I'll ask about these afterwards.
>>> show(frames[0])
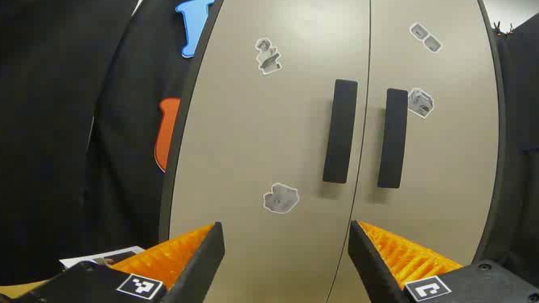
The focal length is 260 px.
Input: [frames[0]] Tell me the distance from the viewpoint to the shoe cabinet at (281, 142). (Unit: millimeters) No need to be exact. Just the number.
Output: 323
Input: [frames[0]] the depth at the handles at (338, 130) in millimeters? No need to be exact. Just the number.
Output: 286
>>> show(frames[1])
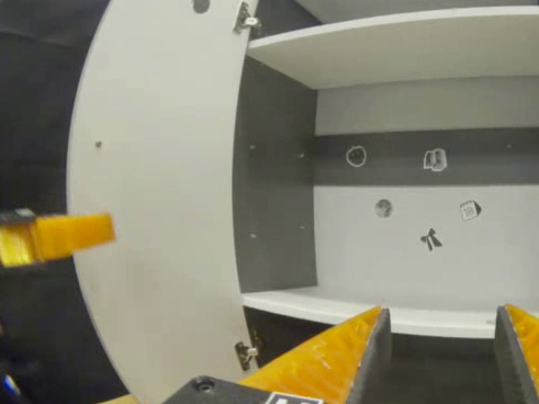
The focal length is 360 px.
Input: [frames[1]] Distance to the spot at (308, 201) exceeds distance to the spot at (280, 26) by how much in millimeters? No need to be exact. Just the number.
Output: 179
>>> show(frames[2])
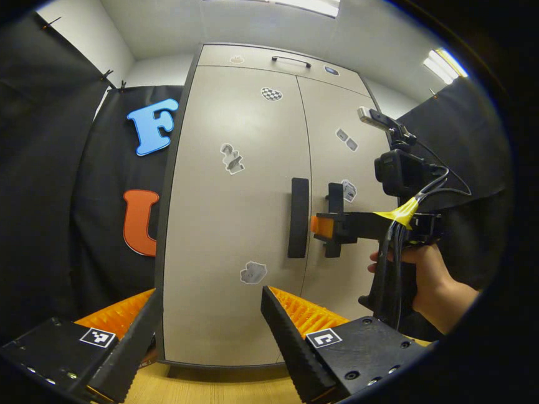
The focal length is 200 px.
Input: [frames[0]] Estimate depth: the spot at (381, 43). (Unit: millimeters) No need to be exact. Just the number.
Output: 311
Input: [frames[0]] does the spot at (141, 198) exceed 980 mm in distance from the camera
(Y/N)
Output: N.
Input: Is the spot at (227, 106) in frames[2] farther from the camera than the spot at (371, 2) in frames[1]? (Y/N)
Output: N.
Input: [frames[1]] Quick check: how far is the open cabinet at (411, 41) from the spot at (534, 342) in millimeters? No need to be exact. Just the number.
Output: 503
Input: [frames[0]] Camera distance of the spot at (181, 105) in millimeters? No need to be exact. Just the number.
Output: 332
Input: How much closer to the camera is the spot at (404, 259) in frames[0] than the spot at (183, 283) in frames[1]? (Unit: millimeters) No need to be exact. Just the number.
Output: 415
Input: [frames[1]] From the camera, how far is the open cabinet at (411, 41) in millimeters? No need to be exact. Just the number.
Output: 448
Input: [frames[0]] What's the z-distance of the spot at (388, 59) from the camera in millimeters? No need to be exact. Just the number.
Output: 309
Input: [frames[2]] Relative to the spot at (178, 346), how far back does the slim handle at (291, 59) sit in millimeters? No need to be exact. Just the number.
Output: 163
